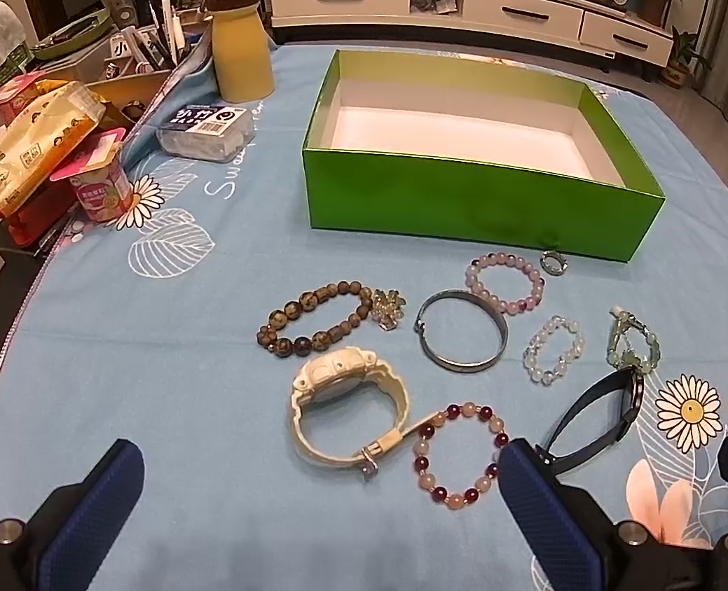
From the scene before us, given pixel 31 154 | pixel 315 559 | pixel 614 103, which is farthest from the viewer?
pixel 614 103

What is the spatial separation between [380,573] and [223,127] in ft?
1.261

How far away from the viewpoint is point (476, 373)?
10.24 inches

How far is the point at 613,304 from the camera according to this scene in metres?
0.298

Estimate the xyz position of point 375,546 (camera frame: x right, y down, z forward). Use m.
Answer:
(0.009, 0.129, 0.195)

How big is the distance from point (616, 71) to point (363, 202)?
2405 millimetres

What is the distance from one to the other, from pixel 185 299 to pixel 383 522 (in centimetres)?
20.0

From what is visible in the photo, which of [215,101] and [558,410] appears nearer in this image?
[558,410]

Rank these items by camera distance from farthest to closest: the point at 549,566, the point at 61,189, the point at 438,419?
the point at 61,189, the point at 438,419, the point at 549,566

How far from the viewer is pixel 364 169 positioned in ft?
0.933

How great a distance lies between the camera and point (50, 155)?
276 mm

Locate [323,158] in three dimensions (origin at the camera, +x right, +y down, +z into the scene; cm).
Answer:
(-2.6, -9.2, 27.9)

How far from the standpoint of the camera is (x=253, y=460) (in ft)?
0.725

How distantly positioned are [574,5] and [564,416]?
6.948 feet

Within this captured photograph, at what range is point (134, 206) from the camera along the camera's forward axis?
0.345 meters

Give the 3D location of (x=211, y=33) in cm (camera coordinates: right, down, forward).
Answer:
(-17.1, -31.5, 41.8)

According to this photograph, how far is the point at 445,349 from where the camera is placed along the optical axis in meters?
0.270

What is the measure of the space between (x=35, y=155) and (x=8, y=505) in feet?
0.908

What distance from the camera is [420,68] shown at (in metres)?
0.408

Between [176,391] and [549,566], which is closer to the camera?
[549,566]

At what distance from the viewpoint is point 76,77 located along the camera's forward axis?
1.310ft

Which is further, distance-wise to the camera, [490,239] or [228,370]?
[490,239]

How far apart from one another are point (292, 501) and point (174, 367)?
0.115m
